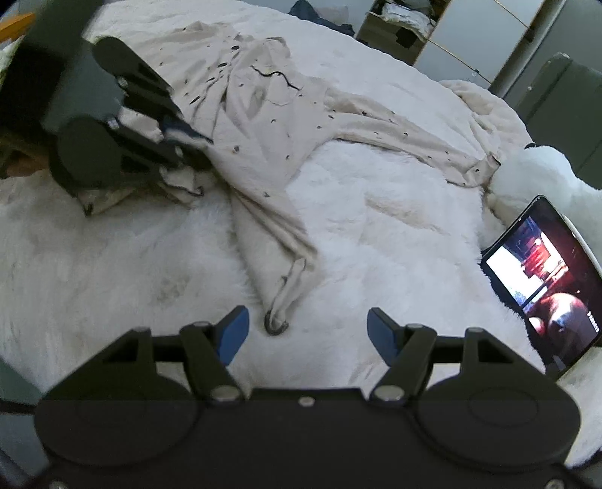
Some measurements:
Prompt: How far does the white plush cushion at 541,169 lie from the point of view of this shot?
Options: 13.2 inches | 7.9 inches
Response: 13.2 inches

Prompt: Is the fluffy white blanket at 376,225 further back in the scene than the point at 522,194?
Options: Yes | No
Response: No

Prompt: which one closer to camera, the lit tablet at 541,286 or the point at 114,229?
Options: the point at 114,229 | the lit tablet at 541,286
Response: the point at 114,229

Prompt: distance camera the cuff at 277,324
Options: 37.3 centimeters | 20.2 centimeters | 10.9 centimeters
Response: 20.2 centimeters

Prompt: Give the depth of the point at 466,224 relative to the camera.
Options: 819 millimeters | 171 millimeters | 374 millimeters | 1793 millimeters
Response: 374 millimeters

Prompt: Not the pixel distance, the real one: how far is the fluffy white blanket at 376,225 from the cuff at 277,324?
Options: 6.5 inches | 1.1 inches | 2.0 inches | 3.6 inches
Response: 6.5 inches

